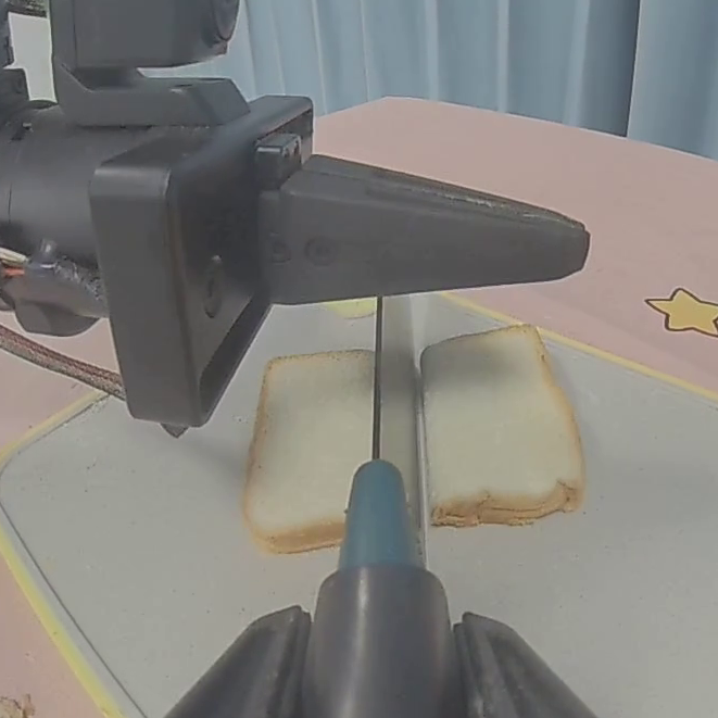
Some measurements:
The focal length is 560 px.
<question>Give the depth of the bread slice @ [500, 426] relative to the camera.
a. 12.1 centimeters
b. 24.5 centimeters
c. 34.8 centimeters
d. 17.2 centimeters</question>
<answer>d</answer>
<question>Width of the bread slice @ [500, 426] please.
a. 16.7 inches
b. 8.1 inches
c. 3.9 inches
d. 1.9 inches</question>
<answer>d</answer>
